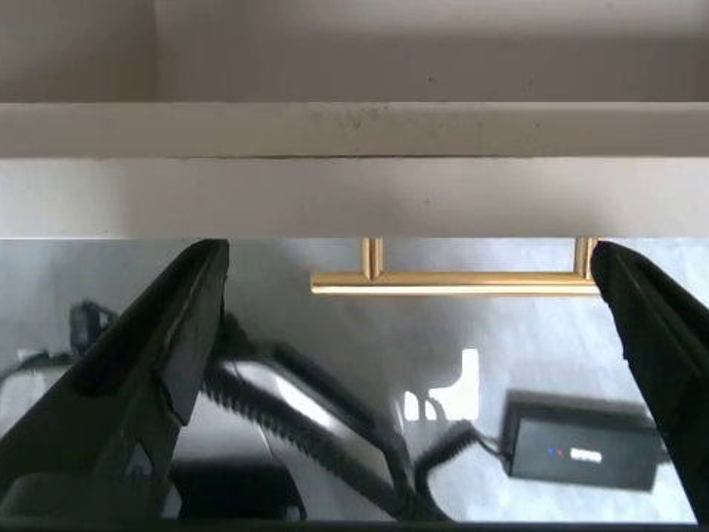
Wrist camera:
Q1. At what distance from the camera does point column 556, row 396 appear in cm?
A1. 68

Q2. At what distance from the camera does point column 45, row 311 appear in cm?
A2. 68

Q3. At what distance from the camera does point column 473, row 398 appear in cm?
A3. 69

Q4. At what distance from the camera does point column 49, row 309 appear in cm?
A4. 68

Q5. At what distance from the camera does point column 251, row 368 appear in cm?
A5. 44

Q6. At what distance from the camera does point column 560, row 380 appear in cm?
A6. 68

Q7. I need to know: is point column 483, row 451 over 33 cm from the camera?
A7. yes

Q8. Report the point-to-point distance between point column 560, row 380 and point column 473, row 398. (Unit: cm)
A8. 13

